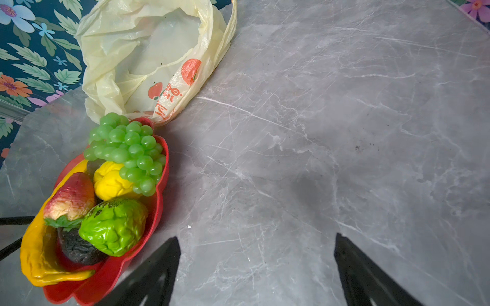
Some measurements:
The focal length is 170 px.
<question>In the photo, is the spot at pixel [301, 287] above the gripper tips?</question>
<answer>No.</answer>
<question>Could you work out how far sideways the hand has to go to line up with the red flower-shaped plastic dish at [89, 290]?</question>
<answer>The lateral move that lines the hand up with the red flower-shaped plastic dish is 19 cm to the left.</answer>
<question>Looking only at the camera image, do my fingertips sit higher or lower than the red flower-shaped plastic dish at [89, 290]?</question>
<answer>In the camera image, the fingertips appear higher than the red flower-shaped plastic dish at [89, 290].</answer>
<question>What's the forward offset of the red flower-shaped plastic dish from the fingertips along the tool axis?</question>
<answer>For the fingertips to be even with the red flower-shaped plastic dish, the arm must advance 5 cm.</answer>
